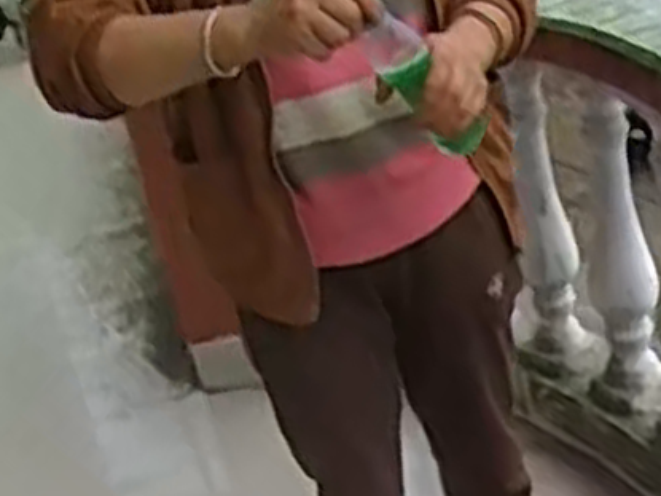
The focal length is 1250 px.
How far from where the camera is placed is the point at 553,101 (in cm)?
214.8

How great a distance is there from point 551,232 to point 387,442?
0.752 meters

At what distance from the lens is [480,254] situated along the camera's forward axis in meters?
1.433

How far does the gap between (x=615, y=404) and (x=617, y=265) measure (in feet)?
0.788

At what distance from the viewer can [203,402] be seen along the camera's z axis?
2.841m

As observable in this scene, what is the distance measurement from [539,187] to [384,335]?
0.844 m

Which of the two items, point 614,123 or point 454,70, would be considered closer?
point 454,70

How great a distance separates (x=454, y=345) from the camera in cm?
151.1

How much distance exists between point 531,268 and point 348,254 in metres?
0.981

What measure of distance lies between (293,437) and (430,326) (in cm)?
22.4

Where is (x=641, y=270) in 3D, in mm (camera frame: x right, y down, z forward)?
(526, 38, 2110)

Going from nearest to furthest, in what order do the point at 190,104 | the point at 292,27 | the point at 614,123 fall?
1. the point at 292,27
2. the point at 190,104
3. the point at 614,123

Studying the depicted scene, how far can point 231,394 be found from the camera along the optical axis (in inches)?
110.56

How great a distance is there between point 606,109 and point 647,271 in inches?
11.81

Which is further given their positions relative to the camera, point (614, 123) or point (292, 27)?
point (614, 123)

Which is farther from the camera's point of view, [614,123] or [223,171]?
[614,123]

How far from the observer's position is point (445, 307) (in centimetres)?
147.3

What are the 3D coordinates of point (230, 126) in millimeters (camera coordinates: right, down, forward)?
(-105, -126, 1298)

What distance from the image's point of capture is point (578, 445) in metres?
2.203

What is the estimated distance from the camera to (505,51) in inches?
52.02

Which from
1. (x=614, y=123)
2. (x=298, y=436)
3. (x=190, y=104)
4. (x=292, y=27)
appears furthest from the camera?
(x=614, y=123)

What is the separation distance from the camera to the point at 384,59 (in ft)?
3.789

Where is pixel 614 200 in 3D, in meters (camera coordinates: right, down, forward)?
(0.470, -0.079, 2.064)
